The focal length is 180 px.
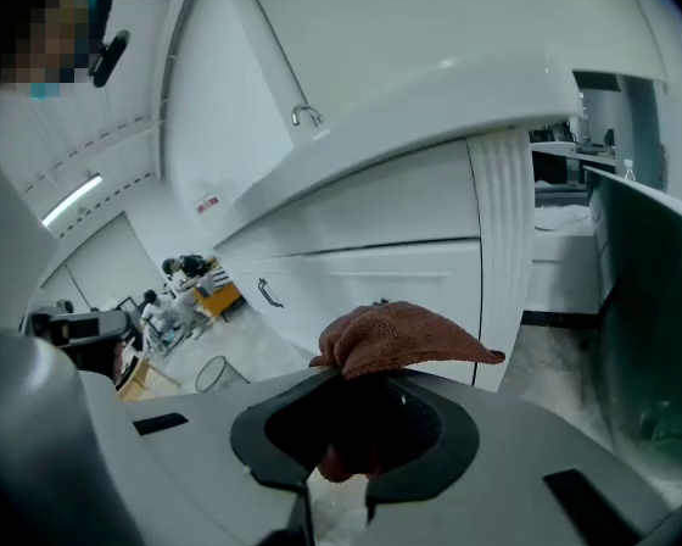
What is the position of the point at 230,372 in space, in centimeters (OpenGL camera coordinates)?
(-60.4, -53.2, -85.3)

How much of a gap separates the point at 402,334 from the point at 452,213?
0.132m

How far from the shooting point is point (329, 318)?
459 millimetres

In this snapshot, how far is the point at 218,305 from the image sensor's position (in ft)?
6.066

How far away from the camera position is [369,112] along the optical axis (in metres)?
0.108

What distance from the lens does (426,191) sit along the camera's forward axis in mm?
157

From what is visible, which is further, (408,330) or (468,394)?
(408,330)

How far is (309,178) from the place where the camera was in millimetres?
177

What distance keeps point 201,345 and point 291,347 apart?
1.429 meters

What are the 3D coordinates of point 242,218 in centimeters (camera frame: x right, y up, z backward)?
(-18.7, 10.3, -32.4)

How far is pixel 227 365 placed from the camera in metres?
0.850

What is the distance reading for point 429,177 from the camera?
0.147 m

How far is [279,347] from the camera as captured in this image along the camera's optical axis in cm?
118.3

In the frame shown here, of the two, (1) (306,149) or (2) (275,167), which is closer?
(1) (306,149)

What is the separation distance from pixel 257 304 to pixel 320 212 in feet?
2.382

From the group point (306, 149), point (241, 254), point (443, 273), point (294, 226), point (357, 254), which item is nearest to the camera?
point (306, 149)

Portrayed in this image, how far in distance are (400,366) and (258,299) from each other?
30.91 inches
